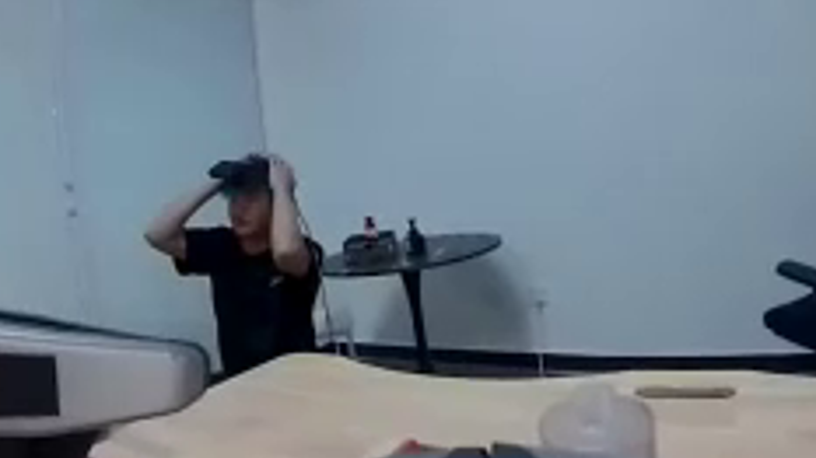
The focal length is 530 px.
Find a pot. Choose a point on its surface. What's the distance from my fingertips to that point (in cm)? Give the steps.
Where the fingertips would meet: at (453, 437), depth ≈ 10.7 cm
Pot: at (597, 421), depth ≈ 27.4 cm
Ahead = object depth - fingertip depth = 27.4 - 10.7 = 16.7 cm
Right of the fingertips ≈ 6.8 cm
Down from the fingertips ≈ 7.5 cm
Total distance = sqrt(ahead^2 + right^2 + down^2) = sqrt(16.7^2 + 6.8^2 + 7.5^2) = 19.5 cm
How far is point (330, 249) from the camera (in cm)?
273.9
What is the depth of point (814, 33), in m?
1.752
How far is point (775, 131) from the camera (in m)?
1.844
